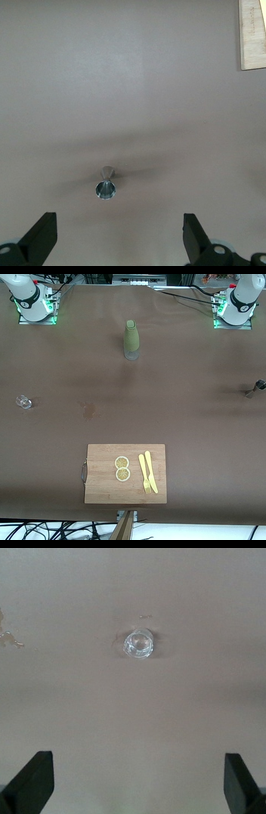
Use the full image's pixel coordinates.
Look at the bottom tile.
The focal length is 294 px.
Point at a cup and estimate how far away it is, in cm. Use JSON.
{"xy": [139, 643], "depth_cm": 55.9}
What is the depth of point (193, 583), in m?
0.53
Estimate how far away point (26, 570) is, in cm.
53.1
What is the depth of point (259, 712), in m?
0.59
